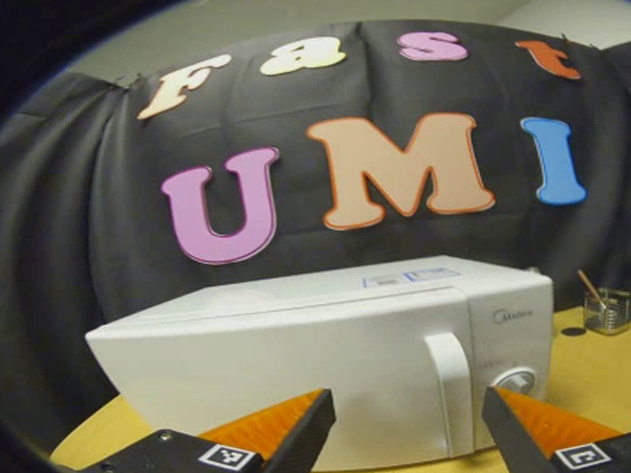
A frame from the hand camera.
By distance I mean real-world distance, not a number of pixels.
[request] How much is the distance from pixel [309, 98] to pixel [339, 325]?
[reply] 61 cm
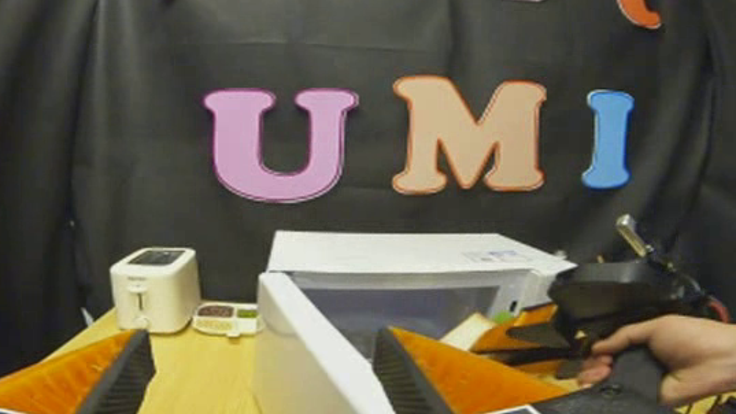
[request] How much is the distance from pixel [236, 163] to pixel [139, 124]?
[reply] 24 cm
